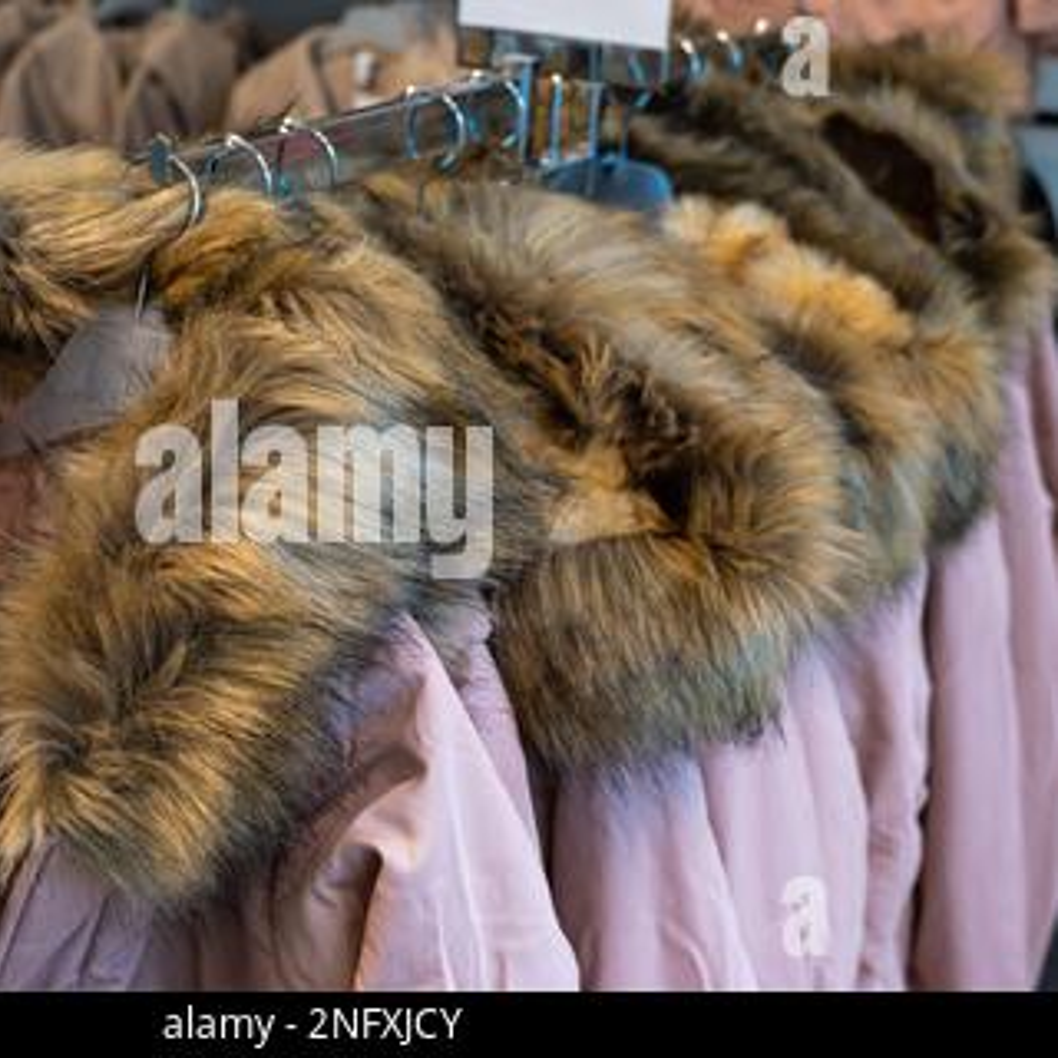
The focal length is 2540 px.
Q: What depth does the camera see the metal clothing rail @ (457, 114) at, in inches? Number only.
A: 78.8
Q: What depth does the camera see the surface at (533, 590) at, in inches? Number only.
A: 67.0
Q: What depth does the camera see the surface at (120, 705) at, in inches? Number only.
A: 60.8
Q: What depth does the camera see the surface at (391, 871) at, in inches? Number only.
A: 61.9
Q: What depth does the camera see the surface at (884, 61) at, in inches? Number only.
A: 96.8
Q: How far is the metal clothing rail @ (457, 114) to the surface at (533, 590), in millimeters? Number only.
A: 476
